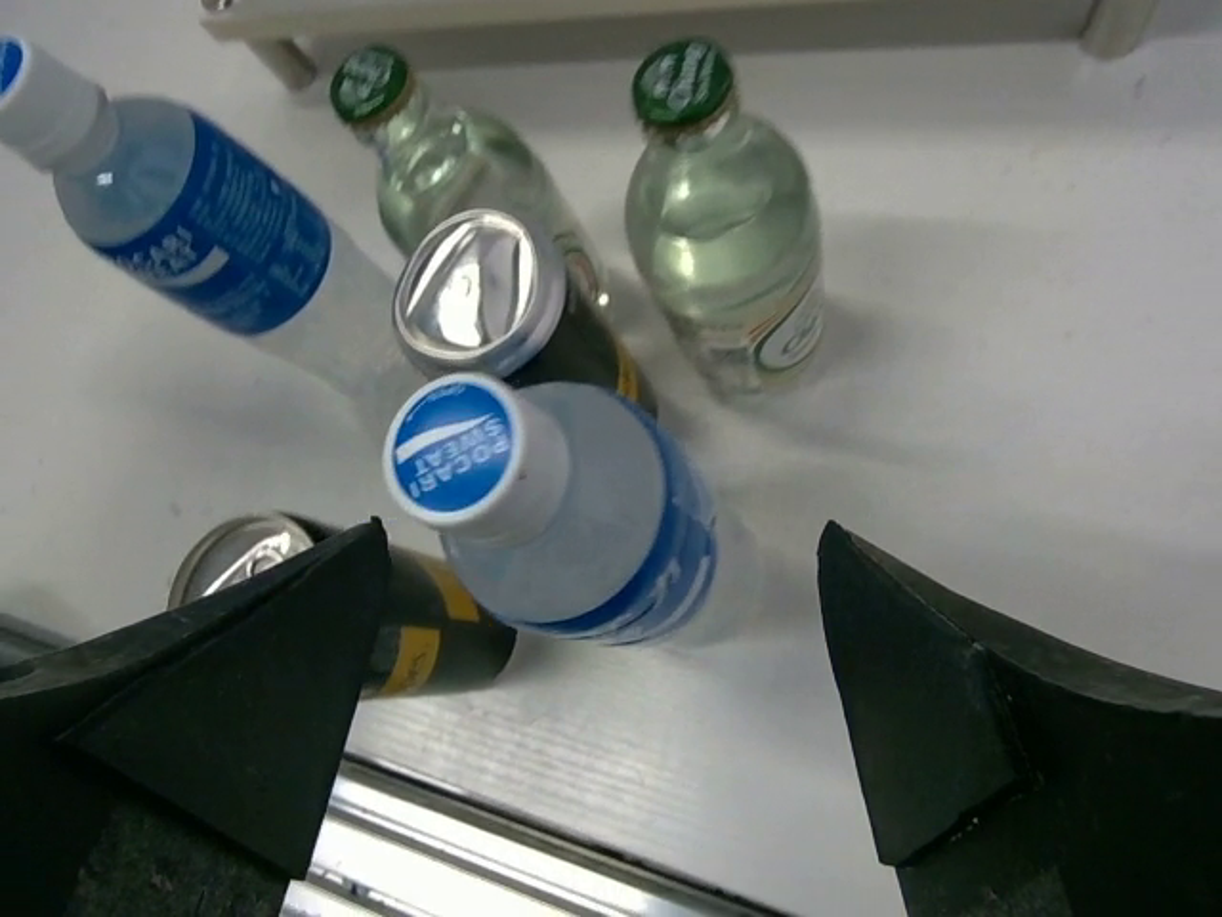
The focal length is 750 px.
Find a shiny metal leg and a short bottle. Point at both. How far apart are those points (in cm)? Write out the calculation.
Shiny metal leg: at (1121, 29), depth: about 32.3 cm
Short bottle: at (718, 211), depth: about 22.0 cm
Gap in the image plane: about 22.0 cm
Depth gap = 32.3 - 22.0 = 10.3 cm
Straight-line distance = sqrt(gap in the image plane^2 + depth gap^2) = sqrt(22.0^2 + 10.3^2) = 24.3 cm
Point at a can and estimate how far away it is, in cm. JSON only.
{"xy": [440, 644], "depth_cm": 27.3}
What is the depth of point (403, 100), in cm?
22.9
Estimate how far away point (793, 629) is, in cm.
31.1
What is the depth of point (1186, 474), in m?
0.285
